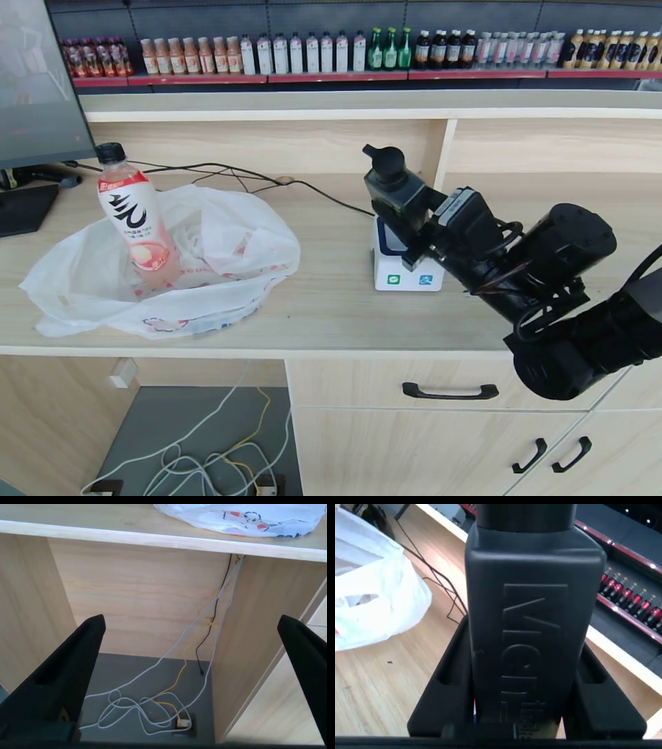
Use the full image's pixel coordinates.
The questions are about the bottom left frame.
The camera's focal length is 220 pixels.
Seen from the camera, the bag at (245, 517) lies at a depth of 29.9 centimeters.
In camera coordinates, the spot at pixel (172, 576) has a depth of 93.6 centimeters.
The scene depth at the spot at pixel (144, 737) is 105.7 centimeters.
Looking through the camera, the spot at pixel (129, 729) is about 107.7 centimeters away.
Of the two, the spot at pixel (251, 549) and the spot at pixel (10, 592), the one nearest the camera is the spot at pixel (251, 549).
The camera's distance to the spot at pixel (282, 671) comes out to 52.5 centimeters.
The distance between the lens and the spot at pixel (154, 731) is 107.0 centimeters.
